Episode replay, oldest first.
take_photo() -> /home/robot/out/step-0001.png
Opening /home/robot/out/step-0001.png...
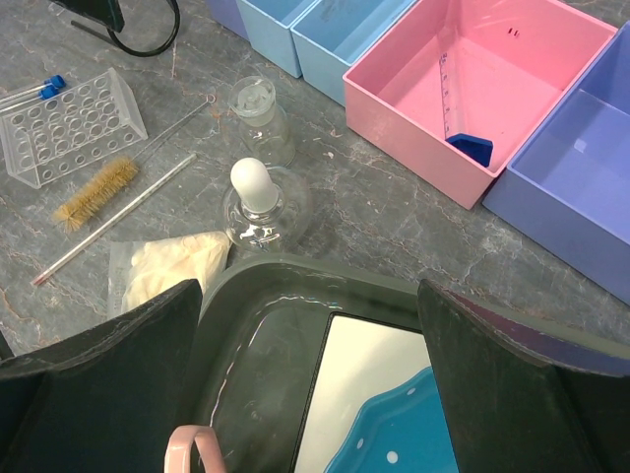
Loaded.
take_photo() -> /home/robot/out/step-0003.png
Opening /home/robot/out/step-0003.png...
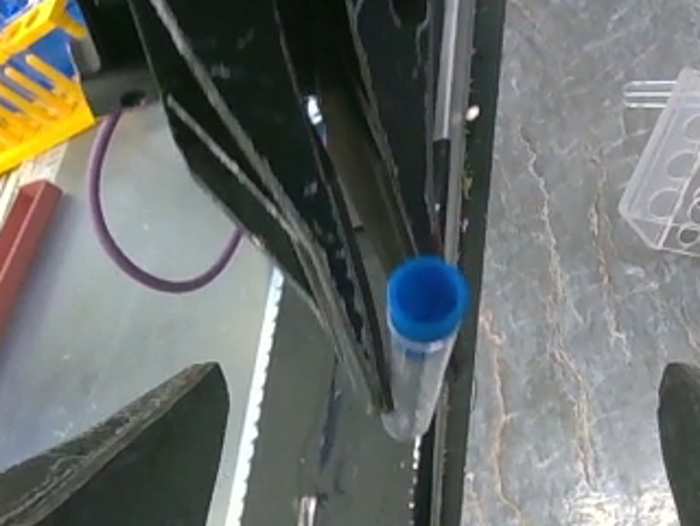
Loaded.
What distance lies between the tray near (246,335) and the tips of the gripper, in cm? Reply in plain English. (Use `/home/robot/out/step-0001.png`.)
I estimate 20 centimetres.
